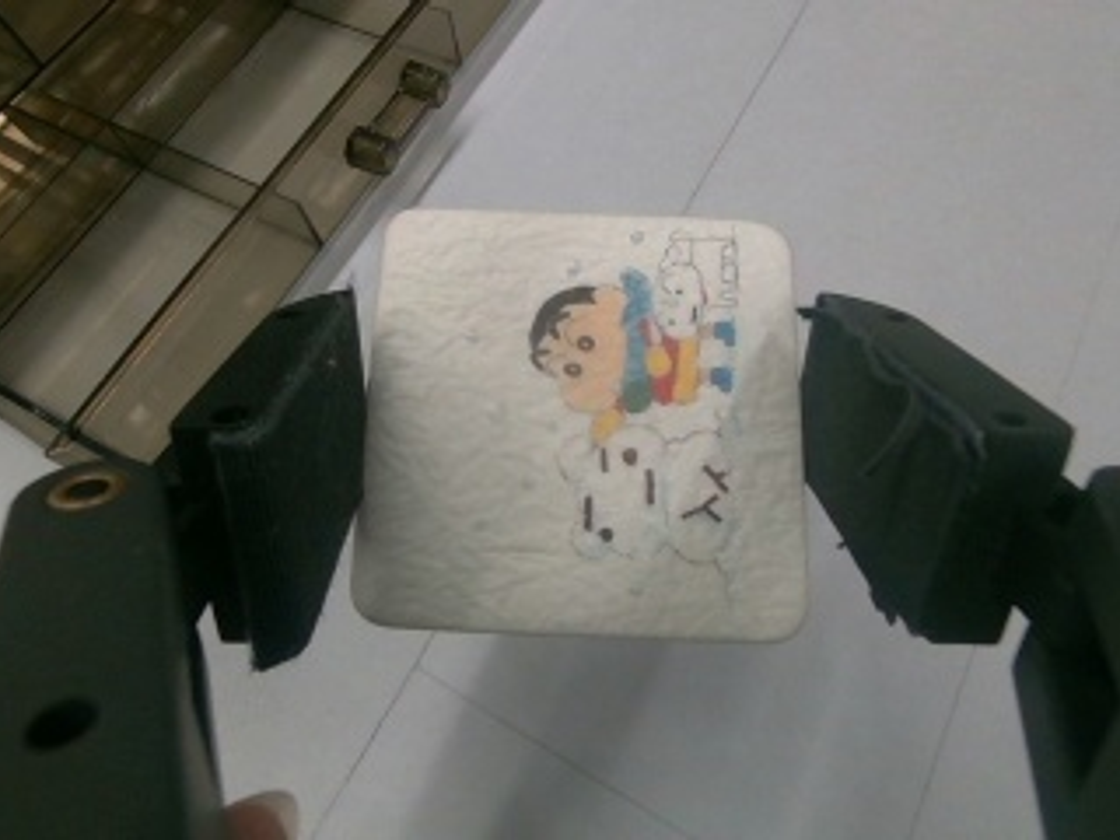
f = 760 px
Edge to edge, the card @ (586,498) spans 5.6cm.
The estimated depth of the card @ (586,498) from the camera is 9.4cm.
